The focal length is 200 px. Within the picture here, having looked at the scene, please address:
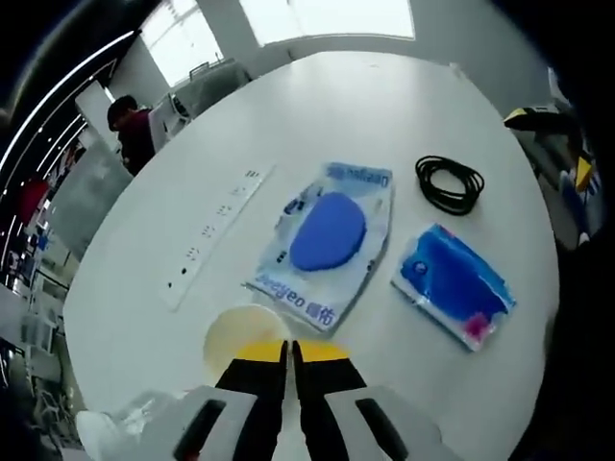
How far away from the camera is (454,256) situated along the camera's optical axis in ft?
0.486

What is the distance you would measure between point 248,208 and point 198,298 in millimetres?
154

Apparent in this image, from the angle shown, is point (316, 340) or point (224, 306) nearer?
point (316, 340)

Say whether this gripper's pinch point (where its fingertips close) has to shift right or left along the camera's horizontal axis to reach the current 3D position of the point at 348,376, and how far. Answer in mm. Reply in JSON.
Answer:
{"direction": "right", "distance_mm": 22}

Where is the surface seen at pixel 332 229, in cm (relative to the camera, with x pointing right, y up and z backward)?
(3.9, 1.6, -24.0)

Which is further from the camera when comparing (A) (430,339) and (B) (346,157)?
(B) (346,157)

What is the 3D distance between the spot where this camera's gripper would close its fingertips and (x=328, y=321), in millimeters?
74

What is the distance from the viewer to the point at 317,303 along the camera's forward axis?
202 mm

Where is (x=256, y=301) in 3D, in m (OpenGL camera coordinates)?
(-0.051, -0.069, -0.232)

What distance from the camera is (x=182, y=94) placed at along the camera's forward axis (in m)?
0.910

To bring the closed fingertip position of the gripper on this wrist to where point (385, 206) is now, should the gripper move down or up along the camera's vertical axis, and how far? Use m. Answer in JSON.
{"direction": "up", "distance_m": 0.095}

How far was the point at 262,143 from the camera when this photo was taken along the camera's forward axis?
1.319 feet

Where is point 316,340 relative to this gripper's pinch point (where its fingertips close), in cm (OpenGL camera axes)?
(2.1, -5.1, -7.0)

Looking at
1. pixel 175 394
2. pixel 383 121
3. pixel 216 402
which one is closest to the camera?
pixel 216 402

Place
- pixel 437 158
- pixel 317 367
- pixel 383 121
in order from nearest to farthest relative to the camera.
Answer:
pixel 317 367 → pixel 437 158 → pixel 383 121

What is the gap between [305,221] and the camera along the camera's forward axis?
0.842 ft

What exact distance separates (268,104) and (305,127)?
25.8 centimetres

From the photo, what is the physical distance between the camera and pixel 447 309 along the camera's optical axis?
0.514 feet

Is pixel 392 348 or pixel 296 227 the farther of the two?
pixel 296 227

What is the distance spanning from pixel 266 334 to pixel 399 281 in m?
0.144

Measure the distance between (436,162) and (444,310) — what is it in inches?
9.31

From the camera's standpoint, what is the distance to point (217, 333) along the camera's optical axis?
0.123 metres

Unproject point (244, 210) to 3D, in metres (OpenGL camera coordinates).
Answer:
(-0.085, 0.050, -0.310)

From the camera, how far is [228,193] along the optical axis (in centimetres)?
34.3

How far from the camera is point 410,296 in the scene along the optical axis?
0.180 m

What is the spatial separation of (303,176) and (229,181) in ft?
0.488

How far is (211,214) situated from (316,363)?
1.023 ft
